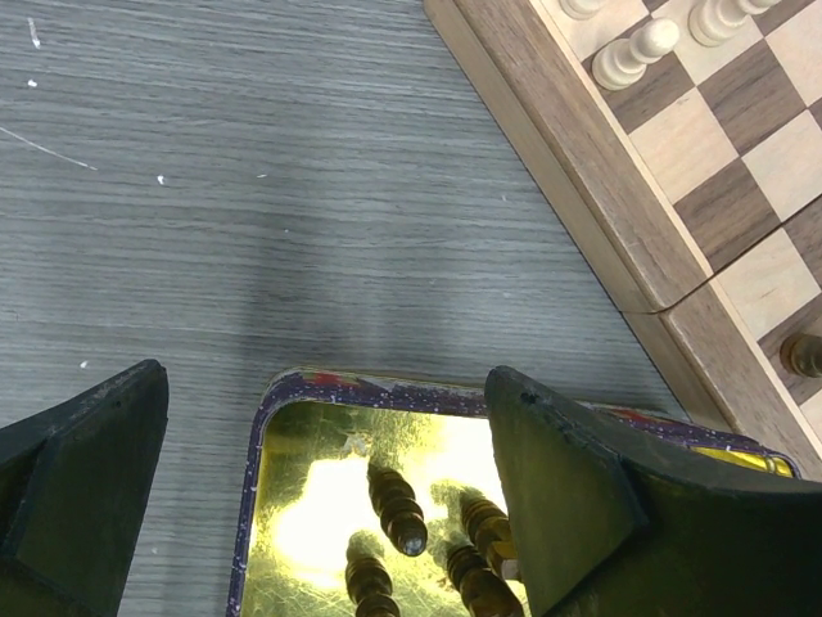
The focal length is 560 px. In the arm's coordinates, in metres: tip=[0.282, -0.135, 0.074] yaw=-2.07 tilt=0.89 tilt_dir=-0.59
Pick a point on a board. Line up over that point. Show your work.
Board: pixel (683, 166)
Going straight down, the gripper lands at: (315, 369)
Error right in the picture ≈ 0.129 m
Error up in the picture ≈ 0.069 m
Picture right, in the arm's axes = (cos(yaw), sin(yaw)) = (cos(-2.07), sin(-2.07)) = (-0.479, -0.878)
Picture up, in the arm's axes = (-sin(yaw), cos(yaw)) = (0.878, -0.479)
Move = error right · picture right + error up · picture up = 0.129 · (-0.479, -0.878) + 0.069 · (0.878, -0.479) = (-0.001, -0.146) m
New position = tip + move = (0.282, -0.135) + (-0.001, -0.146) = (0.281, -0.281) m
Distance to move = √((-0.001)² + (-0.146)²) = 0.146 m
Lined up already (within 0.02 m)? 0.146 ≥ 0.02, so no
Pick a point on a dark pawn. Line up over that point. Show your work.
Dark pawn: pixel (392, 495)
Going straight down, the gripper lands at: (315, 369)
Error right in the picture ≈ 0.028 m
Error up in the picture ≈ -0.045 m
Picture right, in the arm's axes = (cos(yaw), sin(yaw)) = (cos(-2.07), sin(-2.07)) = (-0.479, -0.878)
Picture up, in the arm's axes = (-sin(yaw), cos(yaw)) = (0.878, -0.479)
Move = error right · picture right + error up · picture up = 0.028 · (-0.479, -0.878) + (-0.045) · (0.878, -0.479) = (-0.053, -0.003) m
New position = tip + move = (0.282, -0.135) + (-0.053, -0.003) = (0.229, -0.138) m
Distance to move = √((-0.053)² + (-0.003)²) = 0.053 m
Lined up already (within 0.02 m)? 0.053 ≥ 0.02, so no
